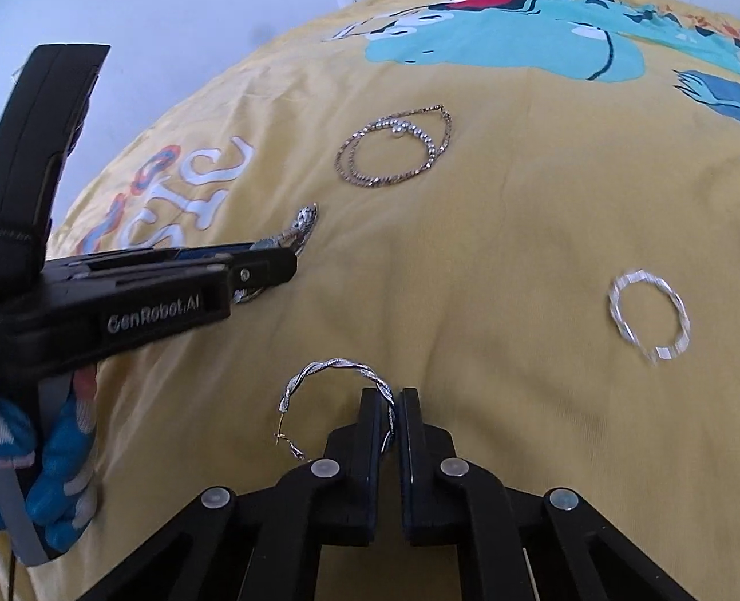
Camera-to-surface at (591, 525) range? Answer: 2.0 in.
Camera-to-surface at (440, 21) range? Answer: 14.4 in.
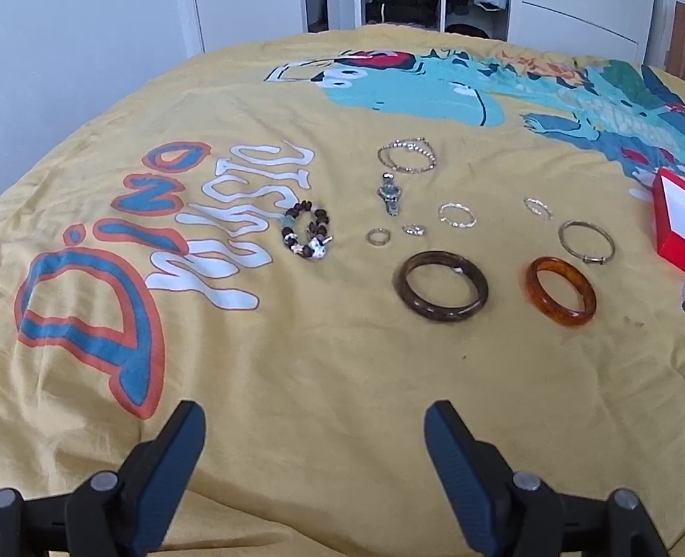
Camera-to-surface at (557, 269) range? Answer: 12.3 in.
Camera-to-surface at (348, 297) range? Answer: 11.2 in.
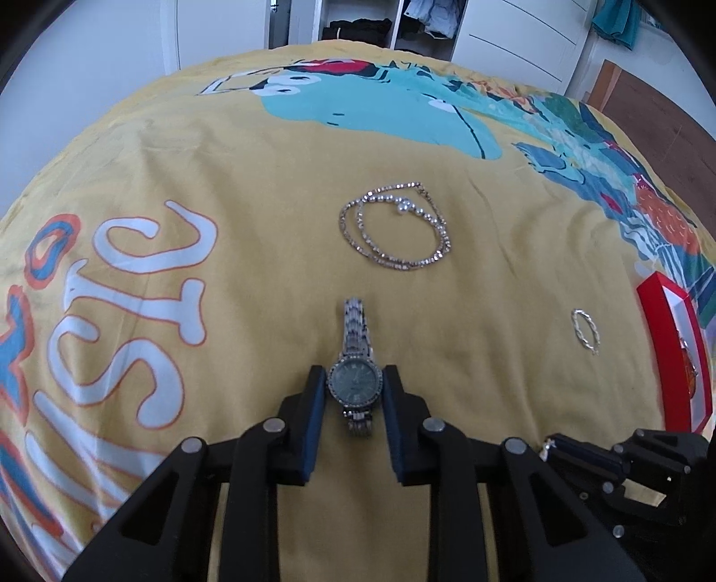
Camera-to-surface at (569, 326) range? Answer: 6.0 in.
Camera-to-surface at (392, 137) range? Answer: 9.2 in.
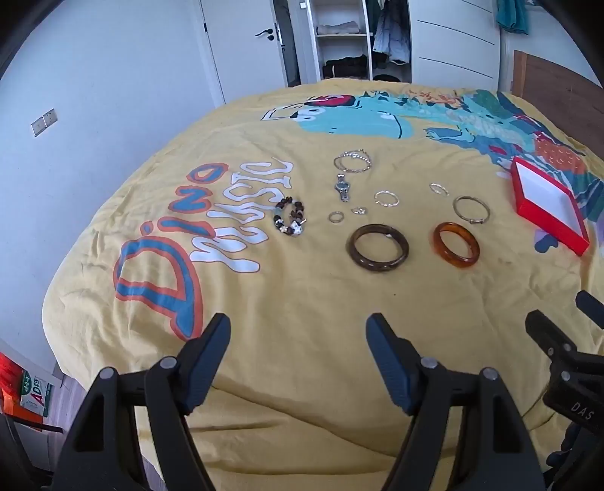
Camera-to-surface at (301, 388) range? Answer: 7.0 in.
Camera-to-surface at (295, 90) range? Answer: 37.8 in.
